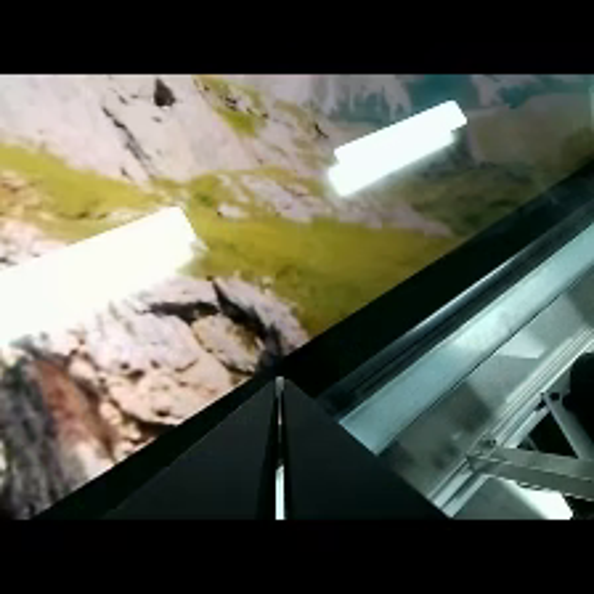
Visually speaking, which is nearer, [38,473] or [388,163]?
[38,473]

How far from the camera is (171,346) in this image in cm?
47.0

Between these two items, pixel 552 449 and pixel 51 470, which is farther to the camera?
pixel 552 449

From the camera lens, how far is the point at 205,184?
0.528m

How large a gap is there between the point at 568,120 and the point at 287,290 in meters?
0.528

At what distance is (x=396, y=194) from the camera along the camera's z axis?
2.088 ft

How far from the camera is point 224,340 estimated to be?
1.621ft

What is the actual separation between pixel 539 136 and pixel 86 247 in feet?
1.949

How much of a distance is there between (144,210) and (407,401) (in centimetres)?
27.3

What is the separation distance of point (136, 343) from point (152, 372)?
2.4 centimetres

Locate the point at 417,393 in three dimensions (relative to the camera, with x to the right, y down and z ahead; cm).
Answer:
(12.4, 7.6, 56.1)

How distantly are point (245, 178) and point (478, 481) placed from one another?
0.326 meters

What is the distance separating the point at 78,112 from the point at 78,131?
0.052 feet

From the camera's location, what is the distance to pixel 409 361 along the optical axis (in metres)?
0.574

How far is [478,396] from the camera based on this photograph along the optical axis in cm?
60.9

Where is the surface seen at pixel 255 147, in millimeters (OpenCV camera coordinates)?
(-18, -142, 565)

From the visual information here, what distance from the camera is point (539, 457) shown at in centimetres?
49.0

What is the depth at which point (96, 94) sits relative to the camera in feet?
1.641

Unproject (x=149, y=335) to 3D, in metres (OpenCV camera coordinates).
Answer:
(-0.092, 0.021, 0.464)

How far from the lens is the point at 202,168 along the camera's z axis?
20.91 inches
